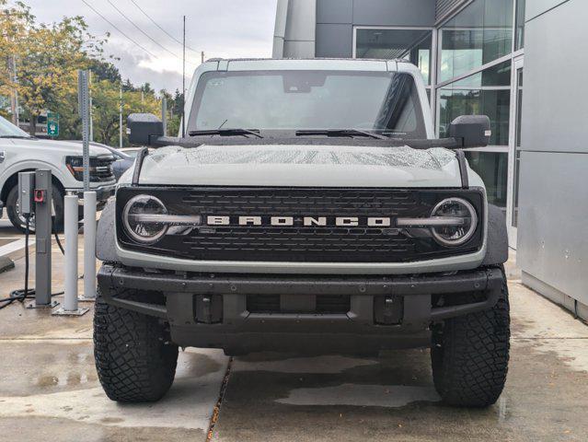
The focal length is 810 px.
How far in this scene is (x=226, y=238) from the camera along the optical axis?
381 cm

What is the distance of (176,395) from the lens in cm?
469

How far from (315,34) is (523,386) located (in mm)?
12956

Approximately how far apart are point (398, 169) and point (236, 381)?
1819 mm

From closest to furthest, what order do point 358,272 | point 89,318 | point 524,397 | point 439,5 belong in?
point 358,272, point 524,397, point 89,318, point 439,5

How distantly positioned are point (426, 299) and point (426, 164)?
2.31 ft

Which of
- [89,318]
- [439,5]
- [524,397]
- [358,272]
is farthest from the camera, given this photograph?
[439,5]

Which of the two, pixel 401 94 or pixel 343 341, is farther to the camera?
pixel 401 94

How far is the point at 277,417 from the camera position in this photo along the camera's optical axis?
4.31 meters

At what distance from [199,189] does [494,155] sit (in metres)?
9.18

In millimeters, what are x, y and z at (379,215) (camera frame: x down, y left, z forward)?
(-28, -402, 3816)

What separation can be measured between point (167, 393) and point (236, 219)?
1.42m

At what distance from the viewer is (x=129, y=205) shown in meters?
3.88

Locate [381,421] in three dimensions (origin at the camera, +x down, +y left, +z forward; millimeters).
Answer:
(1048, -458, 4258)

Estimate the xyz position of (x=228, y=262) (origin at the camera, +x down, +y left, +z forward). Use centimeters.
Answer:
(20, 30, 379)

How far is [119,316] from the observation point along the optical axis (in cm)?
423

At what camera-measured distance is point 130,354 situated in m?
4.25

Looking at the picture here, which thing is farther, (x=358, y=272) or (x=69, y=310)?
(x=69, y=310)

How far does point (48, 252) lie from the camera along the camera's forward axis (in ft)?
23.2

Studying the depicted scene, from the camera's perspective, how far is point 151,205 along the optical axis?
3.90 m

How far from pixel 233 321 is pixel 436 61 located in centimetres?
1420

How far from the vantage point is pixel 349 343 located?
3916 mm

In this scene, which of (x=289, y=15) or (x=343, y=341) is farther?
(x=289, y=15)
